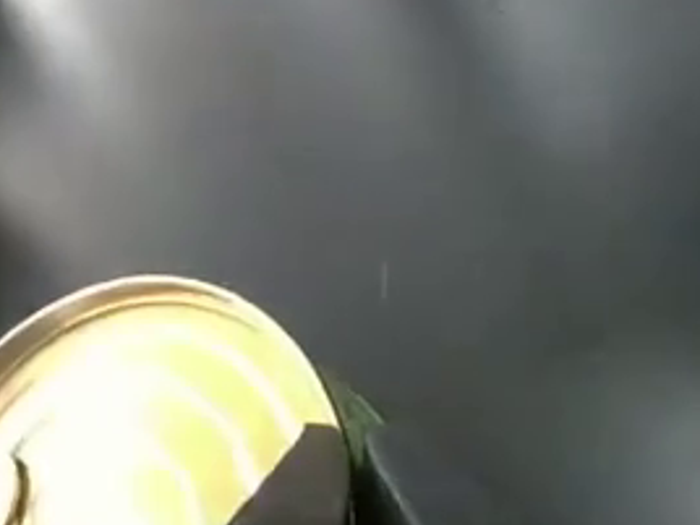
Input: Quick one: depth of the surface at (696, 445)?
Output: 107mm
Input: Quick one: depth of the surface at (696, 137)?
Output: 125mm
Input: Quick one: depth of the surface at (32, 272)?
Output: 170mm
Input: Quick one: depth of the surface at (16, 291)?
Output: 170mm
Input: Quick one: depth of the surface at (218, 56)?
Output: 174mm
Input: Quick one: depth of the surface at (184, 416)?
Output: 106mm
